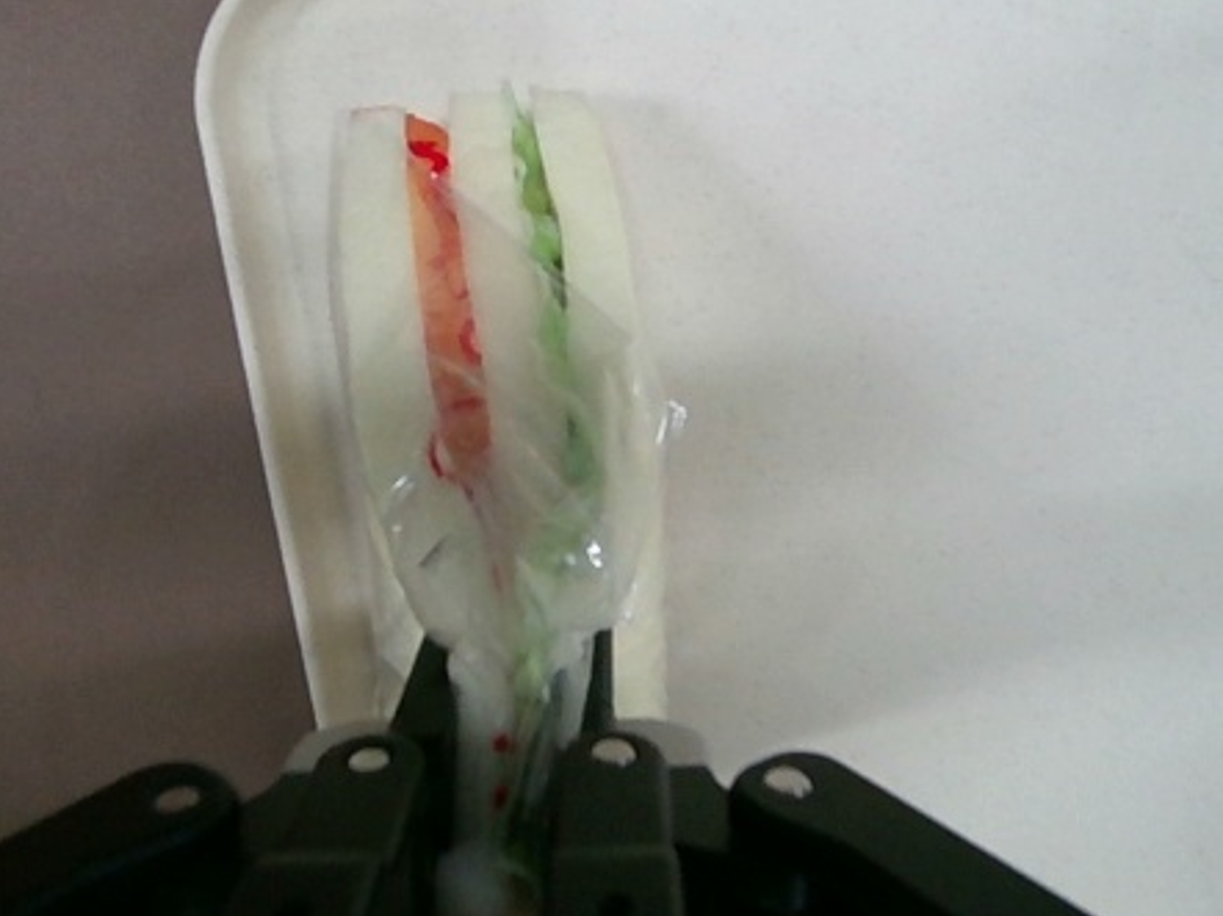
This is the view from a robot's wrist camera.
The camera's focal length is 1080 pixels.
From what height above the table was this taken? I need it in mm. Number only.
229
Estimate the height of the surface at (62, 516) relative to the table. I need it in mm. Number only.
0
